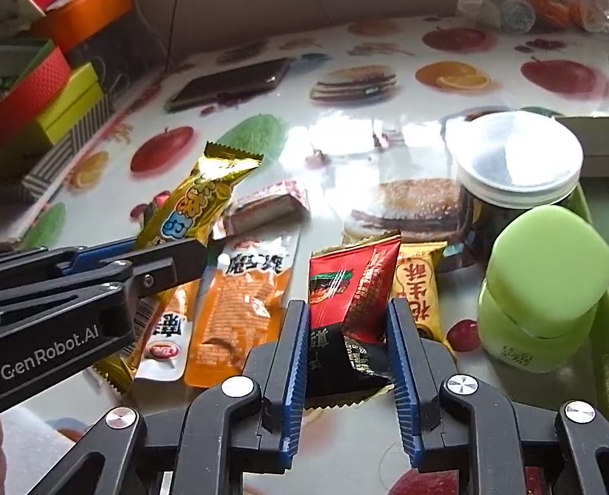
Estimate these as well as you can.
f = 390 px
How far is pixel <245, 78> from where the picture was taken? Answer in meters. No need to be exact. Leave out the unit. 0.46
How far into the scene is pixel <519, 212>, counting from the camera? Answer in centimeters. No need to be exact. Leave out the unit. 17
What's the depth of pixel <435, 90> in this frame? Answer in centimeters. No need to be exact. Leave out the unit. 34
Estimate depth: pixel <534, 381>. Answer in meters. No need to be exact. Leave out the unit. 0.15
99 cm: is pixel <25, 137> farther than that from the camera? no
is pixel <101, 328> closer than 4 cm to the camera no
